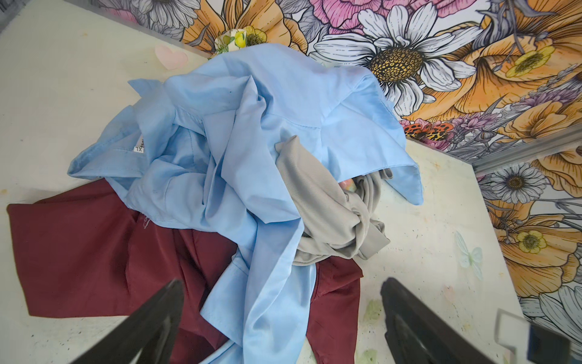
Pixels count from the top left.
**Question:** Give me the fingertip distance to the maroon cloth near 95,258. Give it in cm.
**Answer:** 23.8 cm, roughly.

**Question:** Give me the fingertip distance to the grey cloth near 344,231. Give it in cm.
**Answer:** 19.2 cm, roughly.

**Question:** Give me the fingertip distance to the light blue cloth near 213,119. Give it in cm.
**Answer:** 22.3 cm, roughly.

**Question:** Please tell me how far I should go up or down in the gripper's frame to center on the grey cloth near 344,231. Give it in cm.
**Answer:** You'd move 9.4 cm down.

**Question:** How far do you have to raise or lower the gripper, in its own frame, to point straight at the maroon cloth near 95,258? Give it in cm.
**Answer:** Move the gripper 8.4 cm down.

